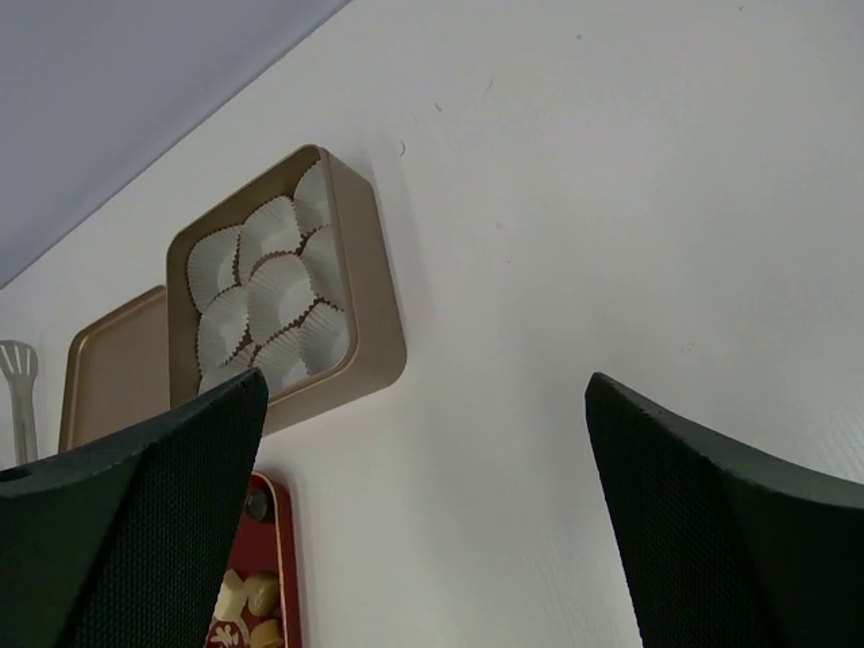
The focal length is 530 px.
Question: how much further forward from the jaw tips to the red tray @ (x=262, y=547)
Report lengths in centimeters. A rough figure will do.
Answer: Roughly 4 centimeters.

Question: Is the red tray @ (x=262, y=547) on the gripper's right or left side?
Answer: left

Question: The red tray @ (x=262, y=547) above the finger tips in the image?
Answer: No.

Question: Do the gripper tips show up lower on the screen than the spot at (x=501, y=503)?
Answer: No.

